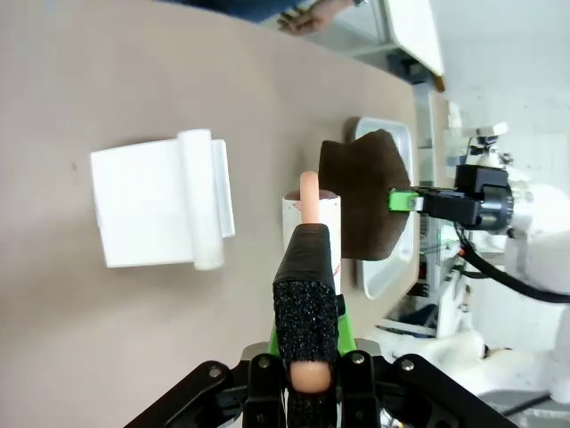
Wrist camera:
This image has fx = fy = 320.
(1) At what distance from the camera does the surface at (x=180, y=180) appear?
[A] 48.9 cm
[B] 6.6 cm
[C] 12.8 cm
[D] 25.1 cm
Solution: [D]
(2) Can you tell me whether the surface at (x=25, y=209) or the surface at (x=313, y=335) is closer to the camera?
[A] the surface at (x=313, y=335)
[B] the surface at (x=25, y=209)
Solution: [A]
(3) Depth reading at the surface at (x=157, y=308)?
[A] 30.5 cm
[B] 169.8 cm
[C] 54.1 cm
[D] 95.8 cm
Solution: [A]
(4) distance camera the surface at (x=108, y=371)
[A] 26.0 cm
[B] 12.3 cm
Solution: [A]
